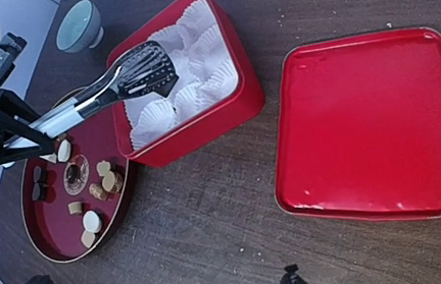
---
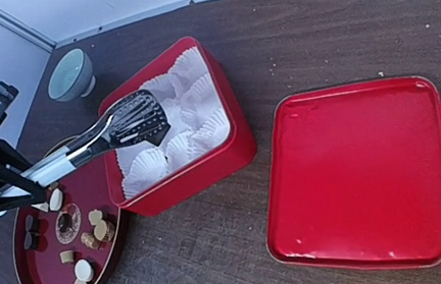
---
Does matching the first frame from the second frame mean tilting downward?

yes

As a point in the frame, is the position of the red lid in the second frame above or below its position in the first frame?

below

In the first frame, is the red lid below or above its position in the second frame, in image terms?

above

